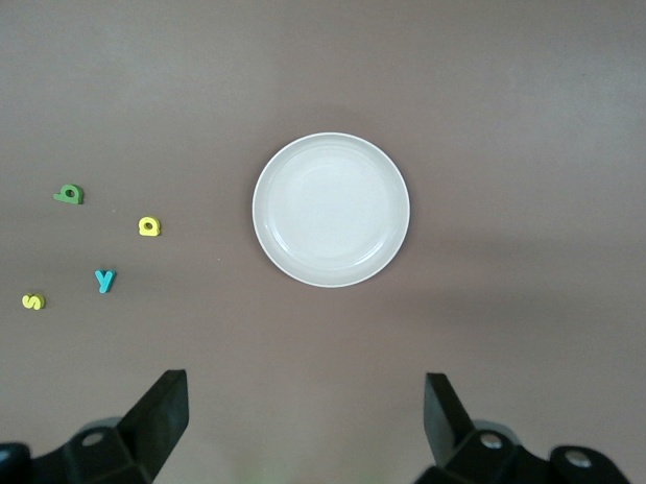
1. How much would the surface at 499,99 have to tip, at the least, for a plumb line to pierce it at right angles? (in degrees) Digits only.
0
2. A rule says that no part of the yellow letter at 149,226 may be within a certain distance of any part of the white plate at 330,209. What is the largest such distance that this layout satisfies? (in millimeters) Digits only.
130
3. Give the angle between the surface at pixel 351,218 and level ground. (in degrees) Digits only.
1
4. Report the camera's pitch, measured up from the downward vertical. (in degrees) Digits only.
14
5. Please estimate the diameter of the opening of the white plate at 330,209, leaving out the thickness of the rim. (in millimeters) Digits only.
187
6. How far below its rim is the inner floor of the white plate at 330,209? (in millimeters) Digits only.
19
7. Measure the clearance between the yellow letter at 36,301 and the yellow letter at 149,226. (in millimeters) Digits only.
172
